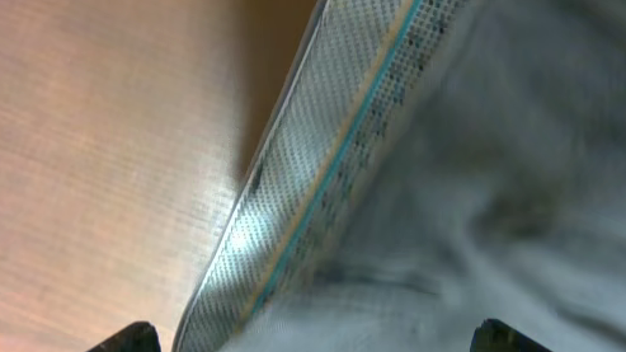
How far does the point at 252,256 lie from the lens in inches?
5.41

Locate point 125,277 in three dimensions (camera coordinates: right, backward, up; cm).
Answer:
(-6.8, -14.8, -3.7)

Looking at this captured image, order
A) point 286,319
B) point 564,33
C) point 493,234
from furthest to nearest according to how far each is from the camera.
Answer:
point 286,319 > point 493,234 > point 564,33

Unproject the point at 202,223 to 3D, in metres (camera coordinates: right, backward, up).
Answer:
(-0.036, -0.135, -0.016)

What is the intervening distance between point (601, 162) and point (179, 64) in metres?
0.120

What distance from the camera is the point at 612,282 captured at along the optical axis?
12.3cm

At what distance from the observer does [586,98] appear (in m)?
0.107

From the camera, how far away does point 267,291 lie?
0.142 meters

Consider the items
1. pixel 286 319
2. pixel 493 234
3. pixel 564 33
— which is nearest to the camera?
pixel 564 33

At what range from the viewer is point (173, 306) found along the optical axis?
0.491 feet

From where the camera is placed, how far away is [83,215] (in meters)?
0.141

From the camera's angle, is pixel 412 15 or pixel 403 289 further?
pixel 403 289

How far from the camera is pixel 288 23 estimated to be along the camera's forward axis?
0.363 ft

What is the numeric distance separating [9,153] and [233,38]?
8.7cm

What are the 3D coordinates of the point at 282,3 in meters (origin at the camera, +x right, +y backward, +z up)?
(-0.008, -0.109, 0.045)

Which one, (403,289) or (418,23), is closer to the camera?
(418,23)

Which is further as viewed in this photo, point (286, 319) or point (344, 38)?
point (286, 319)

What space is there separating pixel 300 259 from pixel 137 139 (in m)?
0.064

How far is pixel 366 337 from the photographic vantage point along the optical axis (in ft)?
0.468

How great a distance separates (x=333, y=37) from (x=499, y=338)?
0.082 meters

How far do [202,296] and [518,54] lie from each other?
12.5 cm

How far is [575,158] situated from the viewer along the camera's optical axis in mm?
112

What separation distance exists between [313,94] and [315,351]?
0.093 meters
